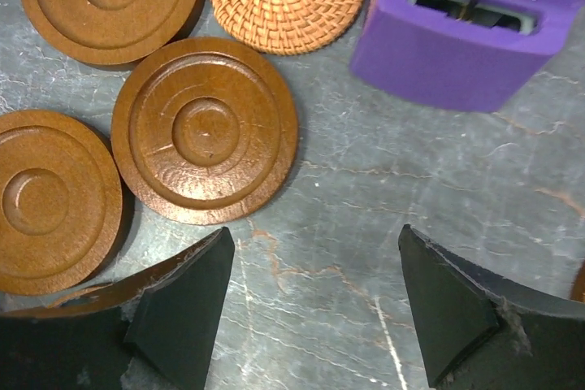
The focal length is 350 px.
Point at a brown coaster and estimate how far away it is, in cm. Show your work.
Location: (49, 210)
Endpoints: (49, 111), (49, 292)
Apparent size = 292 - 111 = 181 px
True size ≈ 10.6 cm
Distance = focal length · true size / apparent size = 350 · 10.6 / 181 = 20.5 cm
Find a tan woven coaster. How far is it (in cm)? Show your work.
Location: (288, 28)
Endpoints: (223, 27), (348, 27)
Apparent size = 348 - 223 = 125 px
True size ≈ 7.4 cm
Distance = focal length · true size / apparent size = 350 · 7.4 / 125 = 20.7 cm
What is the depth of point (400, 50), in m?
0.17
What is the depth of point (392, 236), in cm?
21.0
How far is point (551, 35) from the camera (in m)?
0.14
